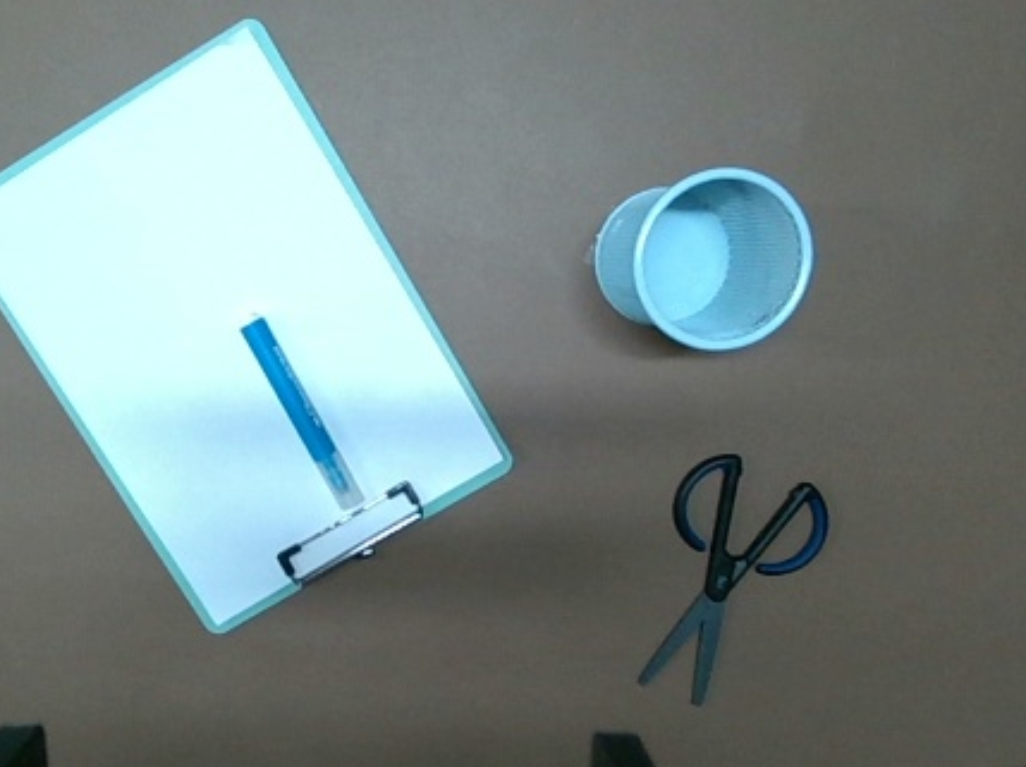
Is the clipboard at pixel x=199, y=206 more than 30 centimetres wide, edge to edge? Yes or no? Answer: no
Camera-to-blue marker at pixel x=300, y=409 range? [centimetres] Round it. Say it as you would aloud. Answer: fifty-six centimetres
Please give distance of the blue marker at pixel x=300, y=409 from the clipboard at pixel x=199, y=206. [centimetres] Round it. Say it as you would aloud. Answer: thirteen centimetres
